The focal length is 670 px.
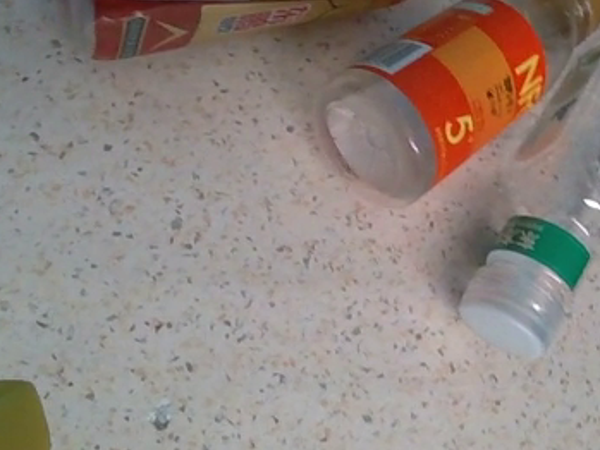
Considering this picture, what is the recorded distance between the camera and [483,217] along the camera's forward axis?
1.020 ft

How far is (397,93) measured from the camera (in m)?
0.234

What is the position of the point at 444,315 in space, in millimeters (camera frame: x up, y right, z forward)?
(-40, 64, 296)

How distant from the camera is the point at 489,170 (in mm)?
315

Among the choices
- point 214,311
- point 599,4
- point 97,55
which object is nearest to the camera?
point 97,55

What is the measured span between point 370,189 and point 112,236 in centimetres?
10.9

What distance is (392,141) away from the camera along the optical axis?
0.781ft

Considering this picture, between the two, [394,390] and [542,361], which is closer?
[394,390]

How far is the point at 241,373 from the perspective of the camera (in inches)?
10.43

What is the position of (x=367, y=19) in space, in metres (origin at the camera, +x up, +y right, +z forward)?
(0.097, 0.032, 0.307)

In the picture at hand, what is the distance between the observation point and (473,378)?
0.295 metres

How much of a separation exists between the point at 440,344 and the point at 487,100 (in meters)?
0.109

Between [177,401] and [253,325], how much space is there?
0.039 metres

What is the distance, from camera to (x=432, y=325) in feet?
0.962

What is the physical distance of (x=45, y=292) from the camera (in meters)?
0.248

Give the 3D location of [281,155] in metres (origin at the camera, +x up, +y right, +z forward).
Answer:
(0.030, -0.008, 0.284)

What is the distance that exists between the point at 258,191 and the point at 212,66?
0.184 ft

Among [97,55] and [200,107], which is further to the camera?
[200,107]

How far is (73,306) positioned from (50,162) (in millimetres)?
54

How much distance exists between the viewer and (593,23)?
303 mm

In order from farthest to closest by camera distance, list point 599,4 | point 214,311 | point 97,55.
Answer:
point 599,4, point 214,311, point 97,55

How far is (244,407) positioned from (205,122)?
0.113m
